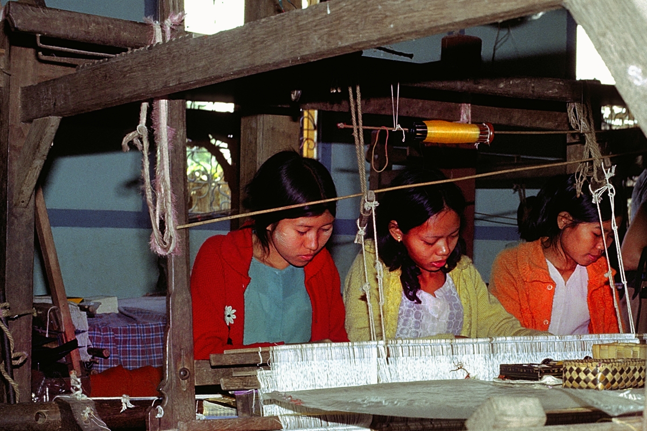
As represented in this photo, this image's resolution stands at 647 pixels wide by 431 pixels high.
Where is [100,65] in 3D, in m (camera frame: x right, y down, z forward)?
(-0.71, -0.48, 2.27)

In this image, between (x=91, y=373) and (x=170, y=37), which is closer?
(x=170, y=37)

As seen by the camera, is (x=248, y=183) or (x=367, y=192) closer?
(x=367, y=192)

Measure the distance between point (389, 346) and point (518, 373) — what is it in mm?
373

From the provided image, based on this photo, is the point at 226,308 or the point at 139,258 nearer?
the point at 226,308

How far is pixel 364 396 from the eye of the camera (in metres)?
1.64

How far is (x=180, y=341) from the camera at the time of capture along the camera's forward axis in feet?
6.40

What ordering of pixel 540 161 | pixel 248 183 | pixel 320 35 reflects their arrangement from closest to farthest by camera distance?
pixel 320 35 < pixel 248 183 < pixel 540 161

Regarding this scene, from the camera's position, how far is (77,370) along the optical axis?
3471 millimetres

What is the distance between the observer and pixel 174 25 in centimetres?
205

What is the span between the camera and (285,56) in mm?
1640

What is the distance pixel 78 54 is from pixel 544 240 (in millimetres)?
2277

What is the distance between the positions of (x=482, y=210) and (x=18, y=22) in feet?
20.2

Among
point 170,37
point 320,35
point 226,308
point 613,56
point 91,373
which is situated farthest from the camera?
point 91,373

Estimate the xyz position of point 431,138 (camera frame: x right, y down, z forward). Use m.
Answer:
(0.36, -0.26, 2.38)

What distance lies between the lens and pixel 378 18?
1.46 m

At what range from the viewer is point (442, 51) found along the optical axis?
3.13 m

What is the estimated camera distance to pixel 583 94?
115 inches

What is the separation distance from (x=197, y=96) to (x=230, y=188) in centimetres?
380

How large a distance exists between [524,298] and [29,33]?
7.97 feet

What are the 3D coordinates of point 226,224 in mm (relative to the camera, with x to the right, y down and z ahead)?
(-901, 83, 6629)

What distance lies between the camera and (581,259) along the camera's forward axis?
3312 millimetres

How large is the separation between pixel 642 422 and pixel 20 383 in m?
2.43
